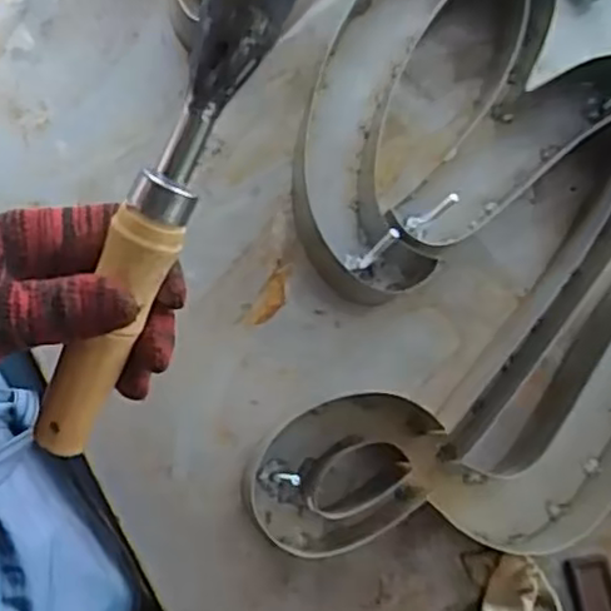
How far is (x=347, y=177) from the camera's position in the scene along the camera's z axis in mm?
610

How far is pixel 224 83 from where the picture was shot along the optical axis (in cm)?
30.7

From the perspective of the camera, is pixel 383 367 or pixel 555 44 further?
pixel 555 44

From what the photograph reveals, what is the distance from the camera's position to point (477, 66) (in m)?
0.650

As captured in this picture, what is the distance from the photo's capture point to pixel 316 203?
0.604m

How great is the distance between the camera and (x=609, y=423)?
2.013 ft

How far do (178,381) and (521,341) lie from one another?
24.8cm

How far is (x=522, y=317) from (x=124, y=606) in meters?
0.346

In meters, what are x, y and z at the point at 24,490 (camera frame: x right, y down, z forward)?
(-0.184, 0.121, 0.515)

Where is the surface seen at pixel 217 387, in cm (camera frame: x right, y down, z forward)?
(-6.3, 5.7, 57.0)

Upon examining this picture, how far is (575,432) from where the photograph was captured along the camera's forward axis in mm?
614

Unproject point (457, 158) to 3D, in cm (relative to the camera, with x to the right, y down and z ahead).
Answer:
(11.2, -11.2, 62.4)

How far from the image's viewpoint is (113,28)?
60.6 cm

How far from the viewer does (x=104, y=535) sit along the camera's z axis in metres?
0.553

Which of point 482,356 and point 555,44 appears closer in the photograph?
point 482,356

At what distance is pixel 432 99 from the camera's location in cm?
64.0

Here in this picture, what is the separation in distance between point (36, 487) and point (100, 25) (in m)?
0.349

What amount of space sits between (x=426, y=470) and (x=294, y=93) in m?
0.295

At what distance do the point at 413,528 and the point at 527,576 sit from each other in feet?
0.250

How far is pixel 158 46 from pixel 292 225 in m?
0.176
